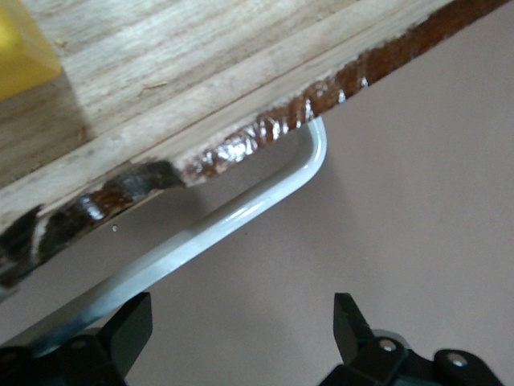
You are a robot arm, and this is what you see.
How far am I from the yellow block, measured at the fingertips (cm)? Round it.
roughly 14cm

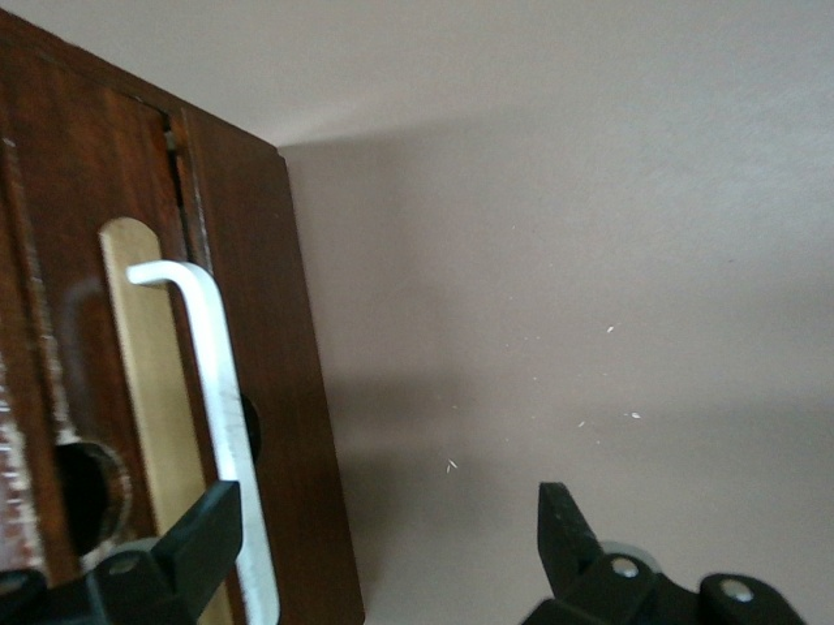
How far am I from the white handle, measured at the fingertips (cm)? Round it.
roughly 12cm

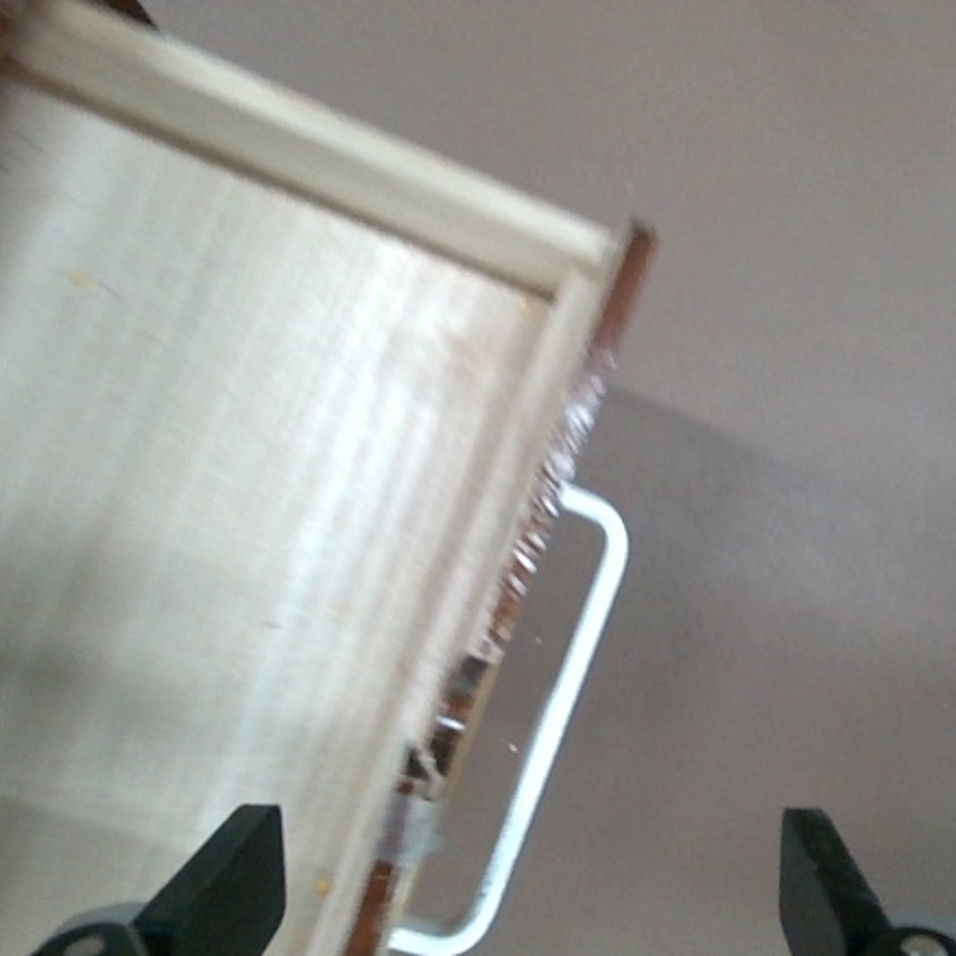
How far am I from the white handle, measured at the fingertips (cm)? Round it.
roughly 20cm

